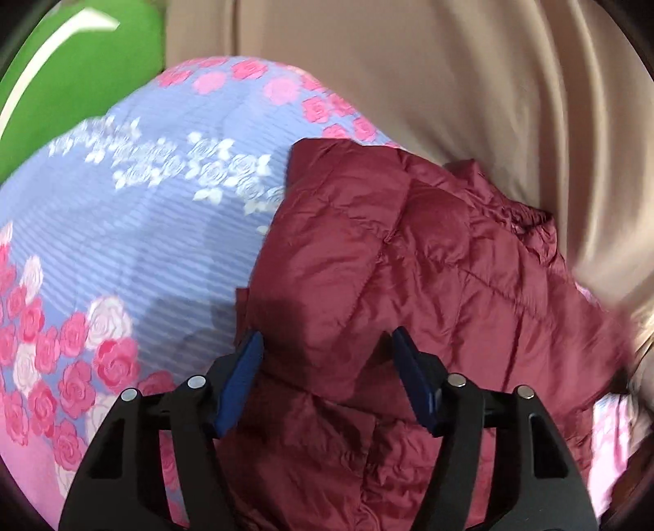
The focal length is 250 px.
Operator: Could you check if pixel (525,169) is closer to the camera than 40 cm?
Robot: Yes
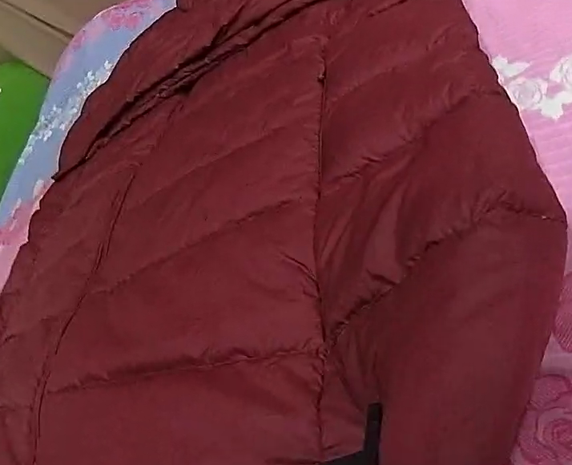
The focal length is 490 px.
Operator: Could you check if pixel (44,248) is closer to the camera than 97 cm?
Robot: Yes
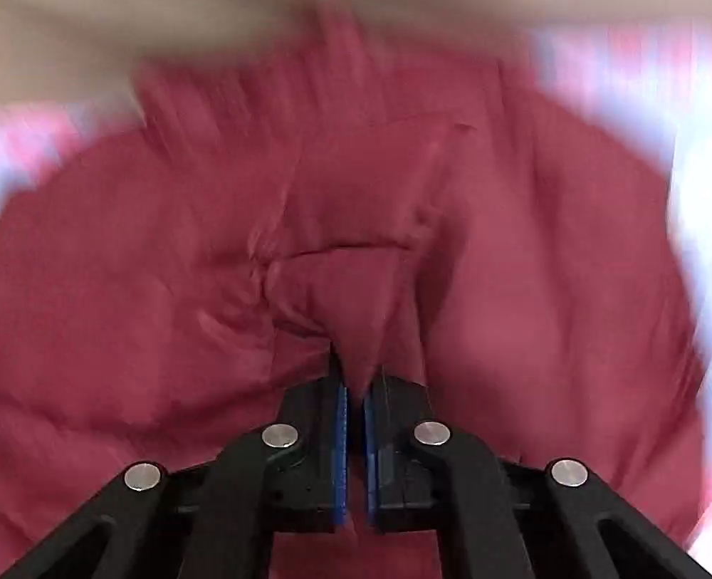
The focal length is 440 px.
Operator: Could you check if pixel (19,71) is closer to the camera than 20 cm?
Robot: No
